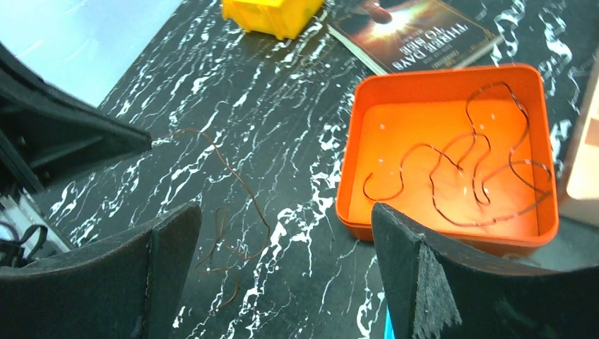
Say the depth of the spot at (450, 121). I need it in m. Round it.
Close to 0.36 m.
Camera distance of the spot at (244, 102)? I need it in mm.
514 mm or so.
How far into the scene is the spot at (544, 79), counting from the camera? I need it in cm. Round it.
It's about 35 cm away.
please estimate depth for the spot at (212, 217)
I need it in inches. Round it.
The spot at (212, 217) sits about 17 in away.
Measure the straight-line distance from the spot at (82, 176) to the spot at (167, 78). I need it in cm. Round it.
Just about 46 cm.
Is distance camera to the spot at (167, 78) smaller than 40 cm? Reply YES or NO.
NO
